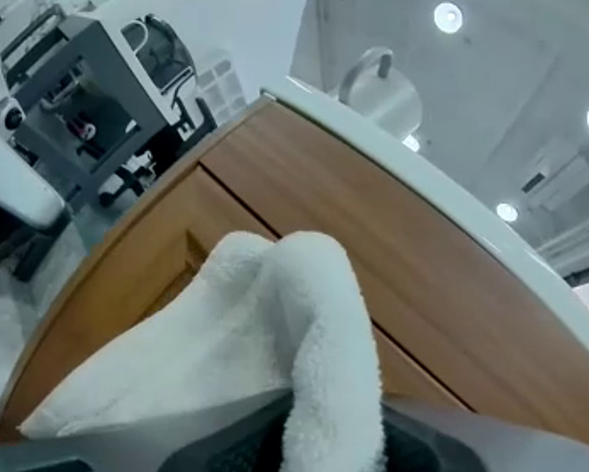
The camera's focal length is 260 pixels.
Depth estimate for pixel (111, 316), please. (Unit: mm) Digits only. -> 144
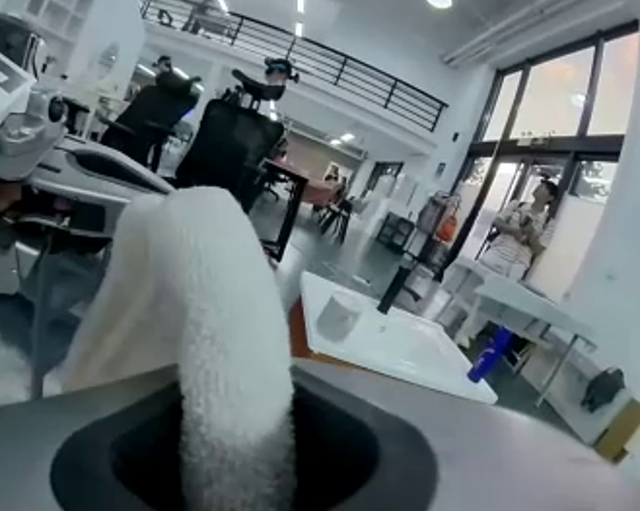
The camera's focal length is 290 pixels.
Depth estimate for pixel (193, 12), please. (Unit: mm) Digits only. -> 5392
